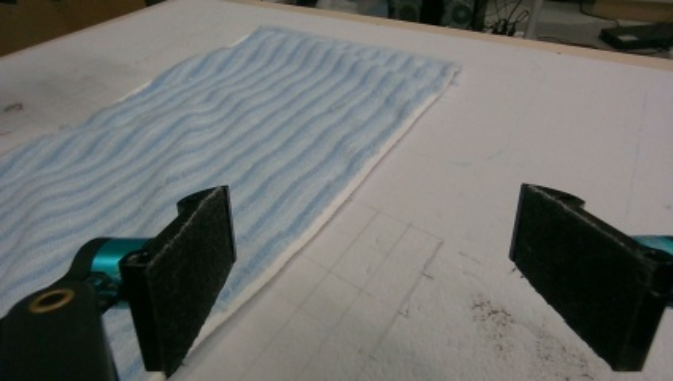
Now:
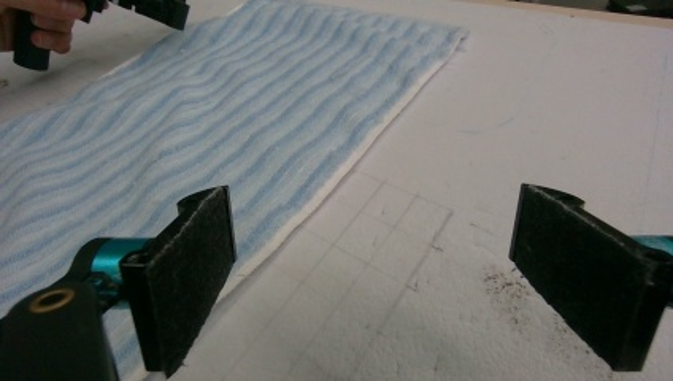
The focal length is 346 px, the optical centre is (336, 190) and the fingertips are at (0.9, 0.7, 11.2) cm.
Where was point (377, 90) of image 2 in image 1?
[374, 121]
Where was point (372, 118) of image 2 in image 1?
[369, 148]
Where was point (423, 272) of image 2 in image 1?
[413, 299]
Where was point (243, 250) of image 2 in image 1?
[244, 274]
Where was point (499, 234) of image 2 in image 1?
[486, 263]
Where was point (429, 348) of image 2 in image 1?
[418, 373]
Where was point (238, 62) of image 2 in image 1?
[243, 91]
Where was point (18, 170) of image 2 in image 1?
[31, 193]
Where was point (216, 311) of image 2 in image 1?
[217, 334]
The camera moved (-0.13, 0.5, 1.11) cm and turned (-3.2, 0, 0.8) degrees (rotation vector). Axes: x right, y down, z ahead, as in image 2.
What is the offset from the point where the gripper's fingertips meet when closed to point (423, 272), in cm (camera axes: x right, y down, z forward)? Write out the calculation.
Same point in image 1: (413, 299)
Lens distortion: small, but the parallax is too slight for a reliable depth
Estimated depth ≈ 15.1 cm
Right of the camera = (x - centre x) × depth / focal length = (423 - 336) × 15.1 / 346 = 3.8 cm
Down from the camera = (y - centre y) × depth / focal length = (272 - 190) × 15.1 / 346 = 3.6 cm
Offset = (right, down, depth) - fingertips = (3.8, 3.6, 15.1) - (0.9, 0.7, 11.2) = (2.9, 2.9, 3.9) cm
Would closing now pinch that exact spot? no
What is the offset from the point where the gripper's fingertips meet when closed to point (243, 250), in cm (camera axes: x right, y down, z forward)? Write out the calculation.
Same point in image 1: (244, 274)
Lens distortion: small
Corrected for the turn = (244, 274) rotated by (3.2, 0, -0.8) degrees = (246, 255)
Parallax in y = 255 - 250 = 5 px, too small to triangulate
Estimated depth ≈ 16.5 cm
Right of the camera = (x - centre x) × depth / focal length = (243 - 336) × 16.5 / 346 = -4.4 cm
Down from the camera = (y - centre y) × depth / focal length = (250 - 190) × 16.5 / 346 = 2.9 cm
Offset = (right, down, depth) - fingertips = (-4.4, 2.9, 16.5) - (0.9, 0.7, 11.2) = (-5.3, 2.2, 5.3) cm
Would closing now pinch that exact spot? no
